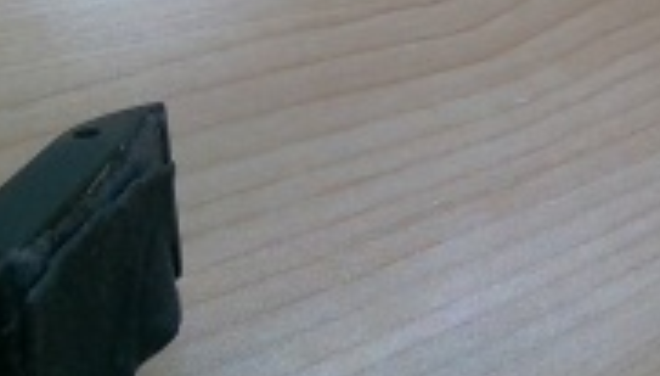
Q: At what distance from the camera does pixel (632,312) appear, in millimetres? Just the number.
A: 133
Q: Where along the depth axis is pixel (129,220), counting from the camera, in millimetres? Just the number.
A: 83
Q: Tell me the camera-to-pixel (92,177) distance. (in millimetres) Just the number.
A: 79
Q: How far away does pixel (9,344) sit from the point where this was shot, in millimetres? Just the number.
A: 66
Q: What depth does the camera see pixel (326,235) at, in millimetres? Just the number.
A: 133
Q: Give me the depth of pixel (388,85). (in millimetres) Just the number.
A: 156
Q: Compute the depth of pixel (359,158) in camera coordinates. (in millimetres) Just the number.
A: 144
